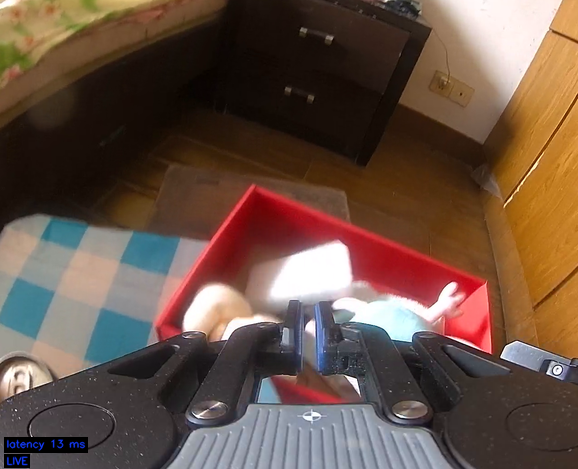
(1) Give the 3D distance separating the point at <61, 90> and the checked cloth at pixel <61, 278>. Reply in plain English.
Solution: Looks like 13.0 inches.
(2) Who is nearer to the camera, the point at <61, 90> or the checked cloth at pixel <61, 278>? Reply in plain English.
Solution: The checked cloth at pixel <61, 278> is closest.
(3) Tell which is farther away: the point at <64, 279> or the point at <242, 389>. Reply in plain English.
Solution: Farther: the point at <64, 279>
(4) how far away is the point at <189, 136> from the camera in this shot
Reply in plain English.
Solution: Somewhere near 37.1 inches.
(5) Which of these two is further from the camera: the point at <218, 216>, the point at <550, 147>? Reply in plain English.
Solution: The point at <550, 147> is further away.
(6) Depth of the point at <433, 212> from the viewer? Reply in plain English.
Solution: Roughly 38.5 inches.
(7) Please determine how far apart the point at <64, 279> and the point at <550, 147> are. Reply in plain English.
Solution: 43.1 inches
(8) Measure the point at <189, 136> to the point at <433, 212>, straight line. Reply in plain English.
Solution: They're about 30.2 inches apart.
